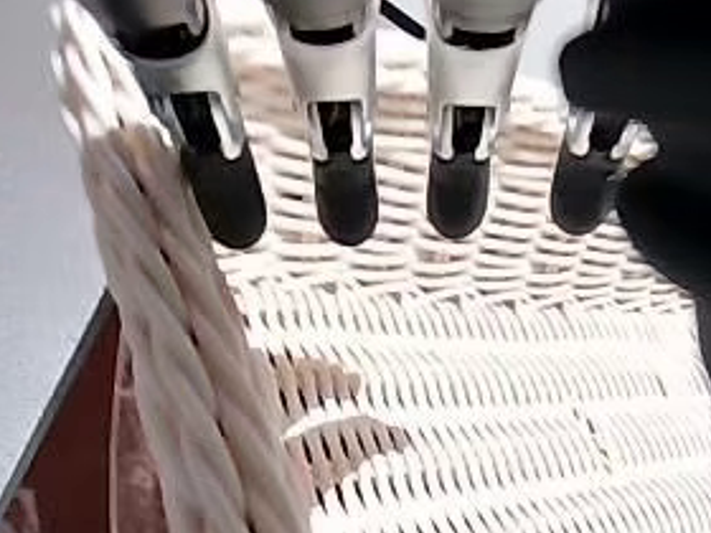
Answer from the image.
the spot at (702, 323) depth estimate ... 0.06 meters
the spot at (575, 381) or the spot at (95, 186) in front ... The spot at (95, 186)
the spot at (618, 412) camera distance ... 0.28 meters
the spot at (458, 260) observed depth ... 0.28 meters
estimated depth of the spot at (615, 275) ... 0.31 meters
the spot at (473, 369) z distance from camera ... 0.27 meters
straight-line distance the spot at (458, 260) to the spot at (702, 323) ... 0.22 meters
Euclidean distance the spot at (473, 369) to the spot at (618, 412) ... 0.06 meters
